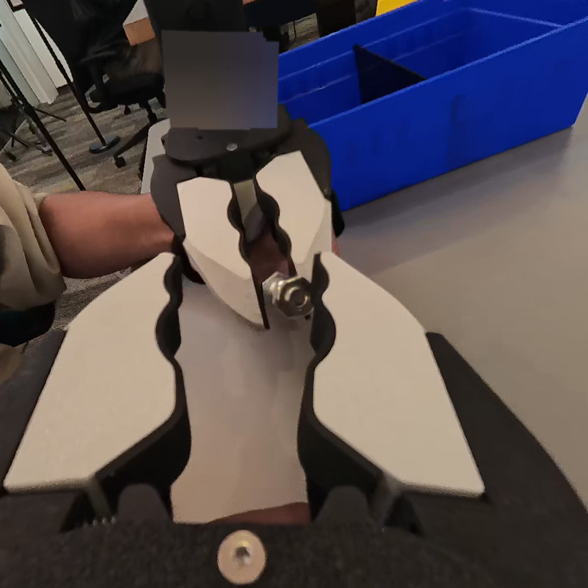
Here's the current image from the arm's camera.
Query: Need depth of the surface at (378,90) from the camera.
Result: 46 centimeters
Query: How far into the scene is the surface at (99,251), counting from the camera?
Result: 40 centimeters
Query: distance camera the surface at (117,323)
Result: 9 centimeters
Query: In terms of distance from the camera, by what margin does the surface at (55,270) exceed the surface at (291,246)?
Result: 24 centimeters
